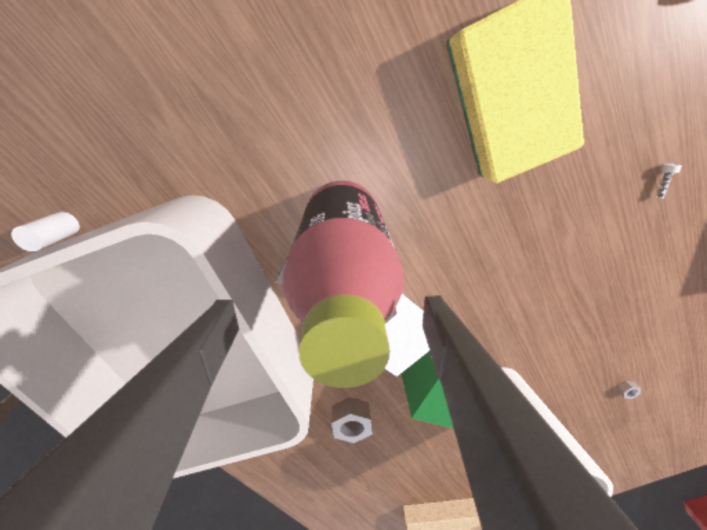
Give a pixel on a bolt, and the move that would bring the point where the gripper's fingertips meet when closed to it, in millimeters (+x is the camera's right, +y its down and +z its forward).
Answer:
[667, 178], offset (235, -82, 96)

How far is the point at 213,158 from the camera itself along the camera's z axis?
8.27 inches

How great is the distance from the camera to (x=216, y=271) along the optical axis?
0.601 feet

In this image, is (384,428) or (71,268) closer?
(71,268)

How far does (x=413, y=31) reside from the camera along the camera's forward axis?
18.3 cm

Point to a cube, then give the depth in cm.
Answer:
(405, 336), 23.0 cm

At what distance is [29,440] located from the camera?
1597 mm

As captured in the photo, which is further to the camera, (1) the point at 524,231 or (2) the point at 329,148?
(1) the point at 524,231

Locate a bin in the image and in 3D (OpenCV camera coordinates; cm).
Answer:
(141, 309), at (-17.7, 3.7, 25.8)

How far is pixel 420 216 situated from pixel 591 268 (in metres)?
0.157

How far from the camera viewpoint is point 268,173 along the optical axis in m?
0.216

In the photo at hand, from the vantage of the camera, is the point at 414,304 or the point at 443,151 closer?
the point at 443,151

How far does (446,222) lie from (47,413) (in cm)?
32.8

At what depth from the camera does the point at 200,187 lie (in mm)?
218

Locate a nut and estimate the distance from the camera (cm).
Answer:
(351, 413), 29.9 cm

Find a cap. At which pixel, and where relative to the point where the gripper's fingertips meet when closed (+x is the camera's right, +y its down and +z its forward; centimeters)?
(44, 231), offset (-19.1, -4.2, 7.5)

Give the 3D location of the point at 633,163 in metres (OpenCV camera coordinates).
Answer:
(0.201, -0.073, 0.222)

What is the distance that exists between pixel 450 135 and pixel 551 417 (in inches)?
9.34

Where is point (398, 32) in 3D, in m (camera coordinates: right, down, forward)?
(0.027, -0.138, 0.183)

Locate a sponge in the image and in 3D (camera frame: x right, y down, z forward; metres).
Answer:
[518,86], at (0.093, -0.101, 0.175)

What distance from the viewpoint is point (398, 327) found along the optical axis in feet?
0.743

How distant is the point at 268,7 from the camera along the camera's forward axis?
0.576 ft

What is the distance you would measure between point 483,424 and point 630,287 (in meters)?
0.292
